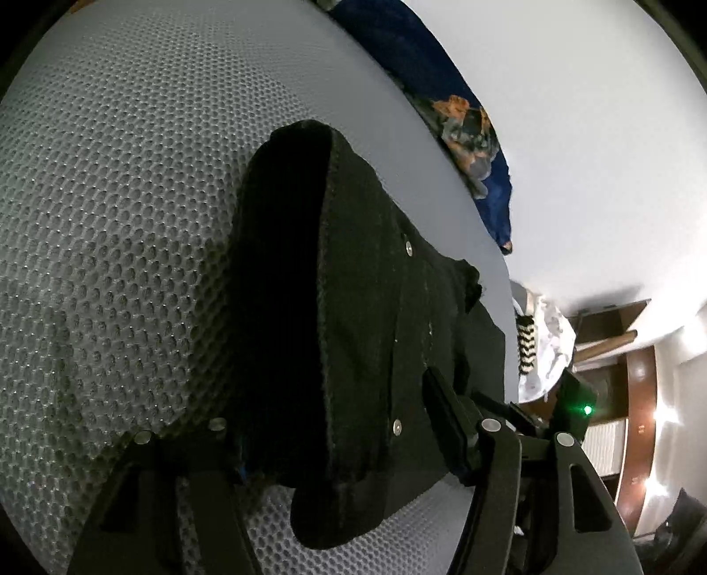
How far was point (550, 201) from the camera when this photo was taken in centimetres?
67.6

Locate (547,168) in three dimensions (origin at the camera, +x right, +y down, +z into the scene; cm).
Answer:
(55.3, -36.8, 56.9)

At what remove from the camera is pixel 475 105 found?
40.0cm

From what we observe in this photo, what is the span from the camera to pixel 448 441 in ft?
0.25

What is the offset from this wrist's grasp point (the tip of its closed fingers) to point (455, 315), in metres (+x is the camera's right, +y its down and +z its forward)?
(0.109, -0.015, 0.147)

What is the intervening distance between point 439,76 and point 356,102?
0.855 feet

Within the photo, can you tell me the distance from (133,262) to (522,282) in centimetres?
143.3

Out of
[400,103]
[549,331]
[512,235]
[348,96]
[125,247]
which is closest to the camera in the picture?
[125,247]

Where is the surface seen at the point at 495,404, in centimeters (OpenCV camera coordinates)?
(18.8, 14.2, 30.7)

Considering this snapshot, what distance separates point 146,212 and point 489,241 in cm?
75.3

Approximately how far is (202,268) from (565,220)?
3.539ft

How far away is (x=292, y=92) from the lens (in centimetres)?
14.8

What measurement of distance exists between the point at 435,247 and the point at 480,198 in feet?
1.39

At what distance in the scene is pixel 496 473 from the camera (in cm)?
5.2

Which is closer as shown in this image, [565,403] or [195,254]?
[195,254]

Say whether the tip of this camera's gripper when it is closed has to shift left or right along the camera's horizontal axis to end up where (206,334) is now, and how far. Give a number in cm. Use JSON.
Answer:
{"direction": "left", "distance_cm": 5.3}

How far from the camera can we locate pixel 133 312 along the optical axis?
66 mm

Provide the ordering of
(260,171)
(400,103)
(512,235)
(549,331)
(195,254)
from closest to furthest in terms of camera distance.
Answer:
(195,254)
(260,171)
(400,103)
(512,235)
(549,331)

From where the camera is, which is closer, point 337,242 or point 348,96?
point 337,242

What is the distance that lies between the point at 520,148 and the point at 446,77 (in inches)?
13.28

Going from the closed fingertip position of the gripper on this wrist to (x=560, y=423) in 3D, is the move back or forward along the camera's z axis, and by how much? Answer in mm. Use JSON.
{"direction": "forward", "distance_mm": 89}

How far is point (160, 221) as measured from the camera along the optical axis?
0.08 meters

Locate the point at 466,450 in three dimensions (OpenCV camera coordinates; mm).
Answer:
(33, 44, 65)

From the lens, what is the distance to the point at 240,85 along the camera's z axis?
0.371 ft

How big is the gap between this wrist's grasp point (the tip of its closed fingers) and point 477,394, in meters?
0.25

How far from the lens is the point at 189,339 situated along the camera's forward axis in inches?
3.21

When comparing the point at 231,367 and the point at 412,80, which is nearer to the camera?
the point at 231,367
